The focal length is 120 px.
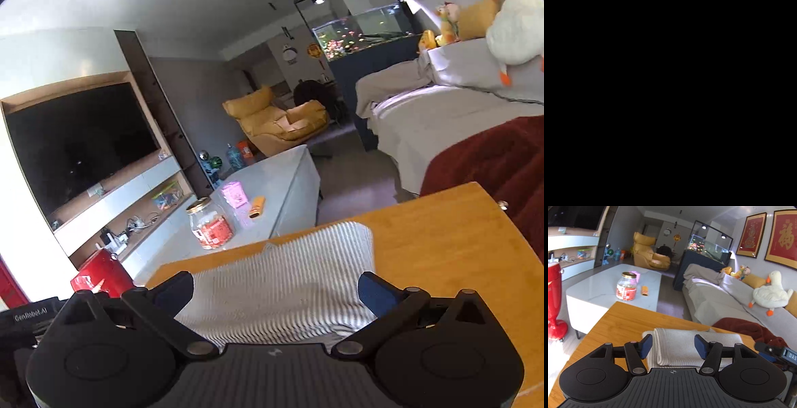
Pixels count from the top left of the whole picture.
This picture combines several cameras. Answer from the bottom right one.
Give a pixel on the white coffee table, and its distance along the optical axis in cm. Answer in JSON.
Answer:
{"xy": [599, 286], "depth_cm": 65.8}

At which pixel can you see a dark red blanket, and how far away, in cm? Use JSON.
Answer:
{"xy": [750, 328], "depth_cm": 56.7}

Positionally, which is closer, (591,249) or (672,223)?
(591,249)

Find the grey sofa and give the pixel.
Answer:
[727, 292]

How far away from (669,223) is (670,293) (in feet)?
15.228

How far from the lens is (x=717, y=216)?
8.127 feet

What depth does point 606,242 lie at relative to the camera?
2206mm

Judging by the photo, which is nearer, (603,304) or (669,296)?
(603,304)

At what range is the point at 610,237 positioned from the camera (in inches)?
99.91

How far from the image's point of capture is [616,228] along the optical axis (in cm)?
252.1

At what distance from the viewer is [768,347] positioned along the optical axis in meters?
0.157

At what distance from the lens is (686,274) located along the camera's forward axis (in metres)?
2.006

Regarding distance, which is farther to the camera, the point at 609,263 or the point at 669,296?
the point at 609,263

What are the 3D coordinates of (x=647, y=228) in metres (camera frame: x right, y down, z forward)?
(-1.358, -4.240, 4.991)

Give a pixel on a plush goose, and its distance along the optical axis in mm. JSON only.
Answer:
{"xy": [770, 294], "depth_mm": 897}

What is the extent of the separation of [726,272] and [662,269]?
1.287m

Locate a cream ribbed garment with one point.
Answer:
(685, 345)

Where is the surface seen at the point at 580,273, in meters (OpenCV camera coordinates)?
(-1.813, -0.690, 1.670)

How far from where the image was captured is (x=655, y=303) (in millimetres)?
717

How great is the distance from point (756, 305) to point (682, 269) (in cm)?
156.8

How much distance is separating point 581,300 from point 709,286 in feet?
4.822

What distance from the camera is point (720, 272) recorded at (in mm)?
2237

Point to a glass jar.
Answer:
(626, 286)
